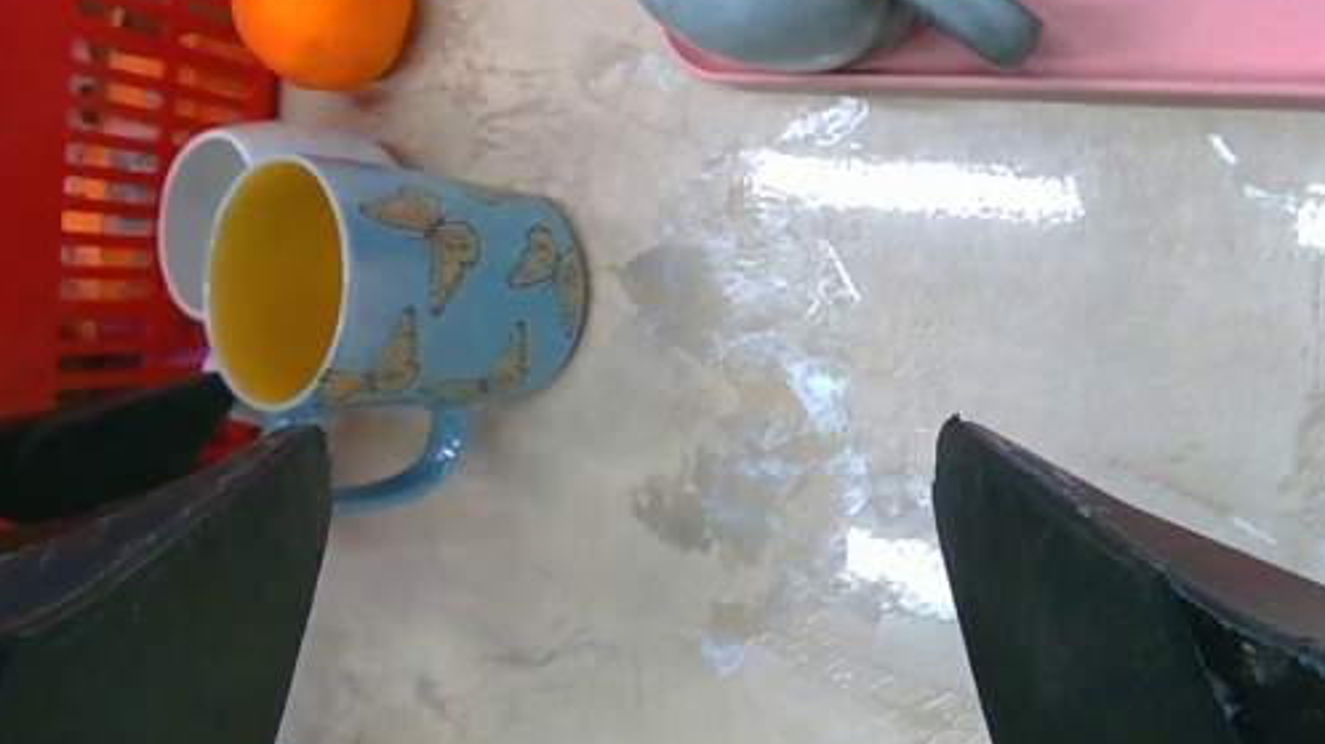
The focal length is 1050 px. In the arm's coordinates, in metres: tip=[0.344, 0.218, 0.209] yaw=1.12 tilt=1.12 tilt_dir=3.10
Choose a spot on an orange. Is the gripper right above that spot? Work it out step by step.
Orange: pixel (323, 4)
Going straight down, the gripper lands at: (1061, 433)
Error right in the picture: about -0.264 m
Error up in the picture: about 0.172 m
Picture right, in the arm's axes = (cos(yaw), sin(yaw)) = (cos(1.12), sin(1.12)) = (0.436, 0.900)
Picture up, in the arm's axes = (-sin(yaw), cos(yaw)) = (-0.900, 0.436)
Move = error right * picture right + error up * picture up = -0.264 * (0.436, 0.900) + 0.172 * (-0.900, 0.436) = (-0.270, -0.163) m
Goal = tip + move = (0.344, 0.218) + (-0.270, -0.163) = (0.074, 0.055) m
Length of the move = sqrt((-0.270)^2 + (-0.163)^2) = 0.315 m
Lined up (within 0.02 m)? 0.315 >= 0.02, so no
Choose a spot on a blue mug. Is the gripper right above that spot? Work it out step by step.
Blue mug: pixel (369, 284)
Going straight down, the gripper lands at: (1061, 433)
Error right in the picture: about -0.171 m
Error up in the picture: about 0.045 m
Picture right, in the arm's axes = (cos(yaw), sin(yaw)) = (cos(1.12), sin(1.12)) = (0.436, 0.900)
Picture up, in the arm's axes = (-sin(yaw), cos(yaw)) = (-0.900, 0.436)
Move = error right * picture right + error up * picture up = -0.171 * (0.436, 0.900) + 0.045 * (-0.900, 0.436) = (-0.115, -0.134) m
Goal = tip + move = (0.344, 0.218) + (-0.115, -0.134) = (0.229, 0.084) m
Length of the move = sqrt((-0.115)^2 + (-0.134)^2) = 0.177 m
Lined up (within 0.02 m)? 0.177 >= 0.02, so no
